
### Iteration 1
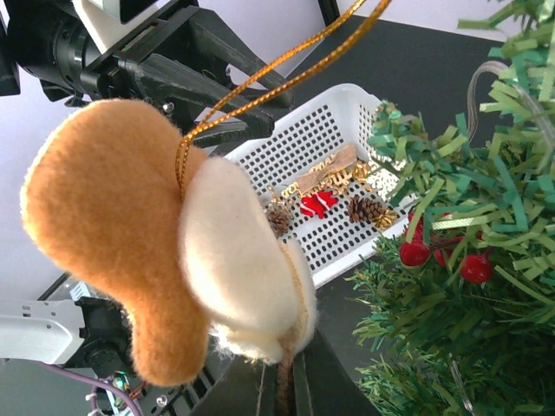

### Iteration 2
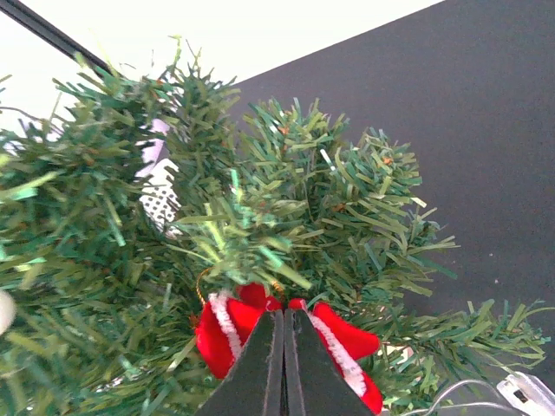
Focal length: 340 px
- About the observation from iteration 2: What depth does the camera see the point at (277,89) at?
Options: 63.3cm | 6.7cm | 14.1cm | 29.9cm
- 63.3cm
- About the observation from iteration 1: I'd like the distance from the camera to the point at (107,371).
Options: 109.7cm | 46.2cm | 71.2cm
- 46.2cm
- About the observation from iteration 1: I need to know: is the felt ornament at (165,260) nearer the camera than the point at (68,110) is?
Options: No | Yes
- Yes
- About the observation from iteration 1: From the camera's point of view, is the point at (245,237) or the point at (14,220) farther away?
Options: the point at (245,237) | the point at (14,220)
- the point at (14,220)
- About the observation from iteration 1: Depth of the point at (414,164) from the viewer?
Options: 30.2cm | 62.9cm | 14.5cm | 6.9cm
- 6.9cm
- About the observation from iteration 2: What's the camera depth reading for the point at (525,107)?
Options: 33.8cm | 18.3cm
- 33.8cm
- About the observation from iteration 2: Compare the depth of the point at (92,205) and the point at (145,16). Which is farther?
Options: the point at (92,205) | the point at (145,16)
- the point at (145,16)
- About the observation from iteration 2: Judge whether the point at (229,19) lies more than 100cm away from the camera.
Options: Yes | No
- No
